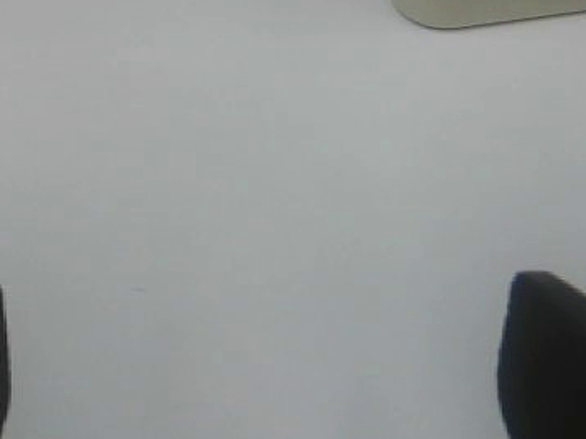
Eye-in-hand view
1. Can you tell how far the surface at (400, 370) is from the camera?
37 cm
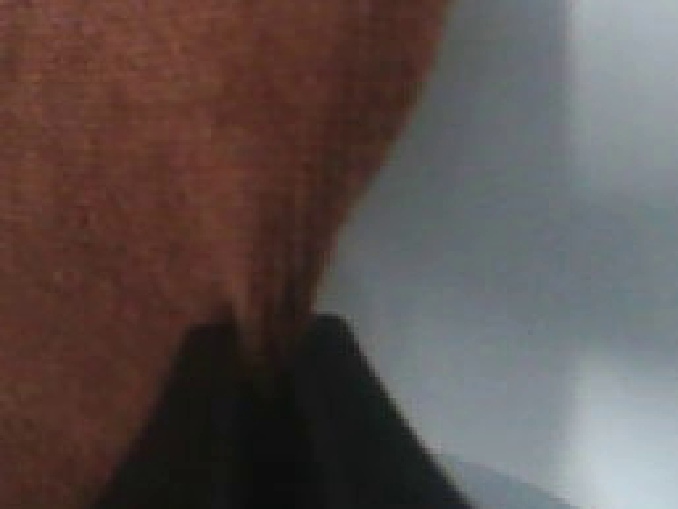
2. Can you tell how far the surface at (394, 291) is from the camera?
16 cm
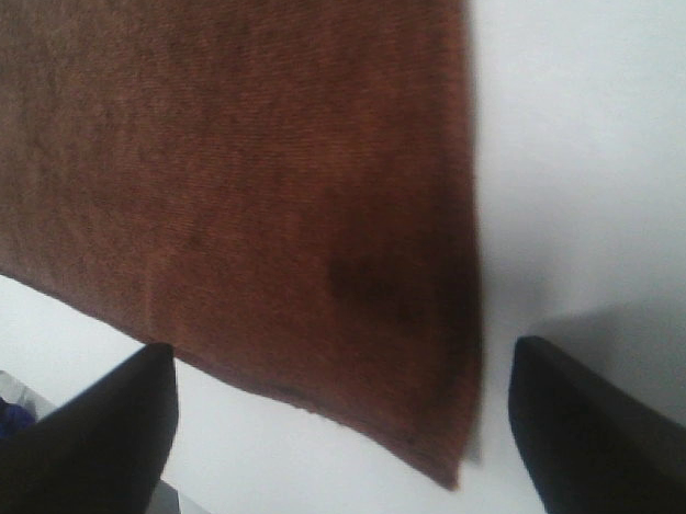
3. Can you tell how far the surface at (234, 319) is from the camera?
19 cm
